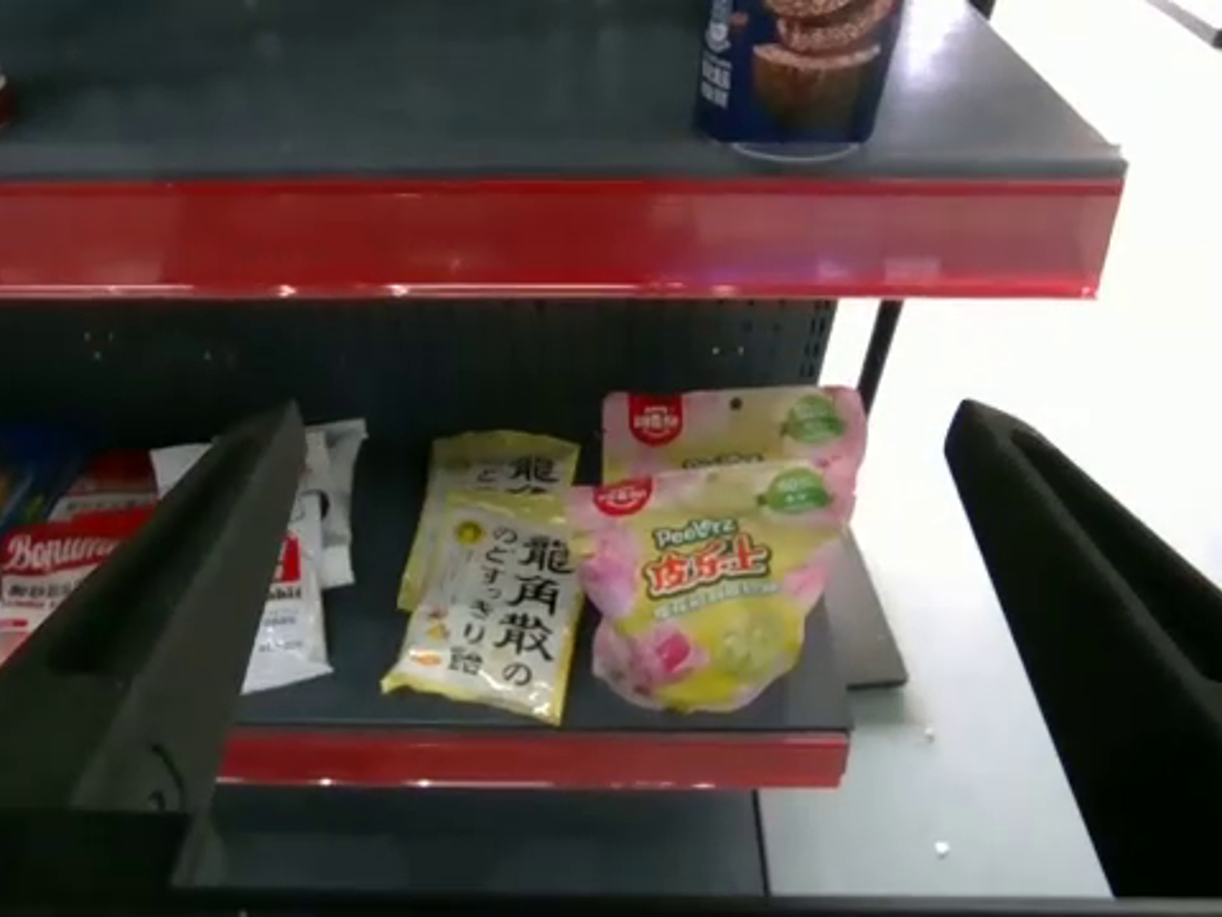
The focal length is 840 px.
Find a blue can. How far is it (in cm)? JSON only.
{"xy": [795, 62], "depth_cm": 26.6}
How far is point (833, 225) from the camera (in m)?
0.288
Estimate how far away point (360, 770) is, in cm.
60.9
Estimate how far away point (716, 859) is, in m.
0.959
